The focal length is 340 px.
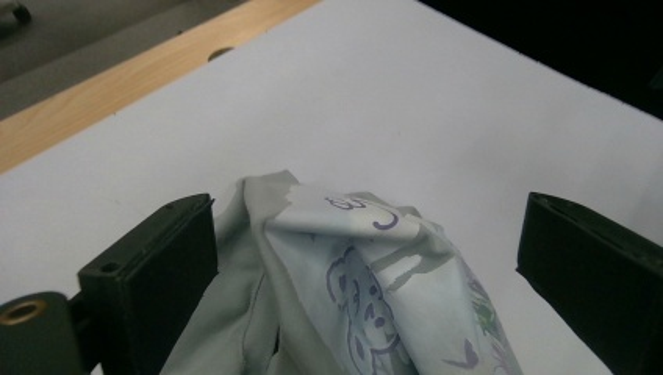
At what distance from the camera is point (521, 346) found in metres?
0.239

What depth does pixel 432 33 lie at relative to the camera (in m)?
0.434

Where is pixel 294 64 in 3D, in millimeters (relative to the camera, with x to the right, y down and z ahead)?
(-43, -142, 390)

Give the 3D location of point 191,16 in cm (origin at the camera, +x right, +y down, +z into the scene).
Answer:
(-57.4, -70.3, 138.1)

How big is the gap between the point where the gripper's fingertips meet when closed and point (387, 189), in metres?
0.196

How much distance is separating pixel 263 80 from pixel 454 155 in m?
0.218

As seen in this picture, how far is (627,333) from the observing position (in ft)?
0.213

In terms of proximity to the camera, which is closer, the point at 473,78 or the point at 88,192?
the point at 88,192

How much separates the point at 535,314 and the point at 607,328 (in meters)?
0.216

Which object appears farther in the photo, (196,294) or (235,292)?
(235,292)

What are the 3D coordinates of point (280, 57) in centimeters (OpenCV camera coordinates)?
(-6.0, -15.3, 39.7)

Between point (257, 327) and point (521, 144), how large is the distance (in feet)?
0.982

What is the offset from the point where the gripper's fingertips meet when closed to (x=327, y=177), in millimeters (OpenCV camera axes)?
(-13, -17, 197)

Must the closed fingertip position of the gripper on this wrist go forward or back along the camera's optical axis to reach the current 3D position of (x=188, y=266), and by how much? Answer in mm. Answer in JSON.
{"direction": "back", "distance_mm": 35}

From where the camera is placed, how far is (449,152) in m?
0.331

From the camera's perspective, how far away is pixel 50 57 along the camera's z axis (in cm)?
121.9

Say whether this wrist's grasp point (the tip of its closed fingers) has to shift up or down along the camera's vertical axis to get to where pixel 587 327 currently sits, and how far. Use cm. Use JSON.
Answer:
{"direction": "down", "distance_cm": 2.3}

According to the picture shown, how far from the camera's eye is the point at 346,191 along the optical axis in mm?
303

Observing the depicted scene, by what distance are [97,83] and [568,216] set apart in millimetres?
462

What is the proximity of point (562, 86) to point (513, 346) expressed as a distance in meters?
0.306

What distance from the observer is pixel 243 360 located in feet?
0.740

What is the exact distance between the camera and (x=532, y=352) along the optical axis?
0.237m

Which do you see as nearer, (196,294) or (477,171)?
(196,294)

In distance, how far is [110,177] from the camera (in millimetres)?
301

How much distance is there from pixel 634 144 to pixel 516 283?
22.0cm

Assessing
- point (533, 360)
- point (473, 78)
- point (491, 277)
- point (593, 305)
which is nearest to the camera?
point (593, 305)

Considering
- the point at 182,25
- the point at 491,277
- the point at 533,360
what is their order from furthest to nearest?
the point at 182,25 → the point at 491,277 → the point at 533,360
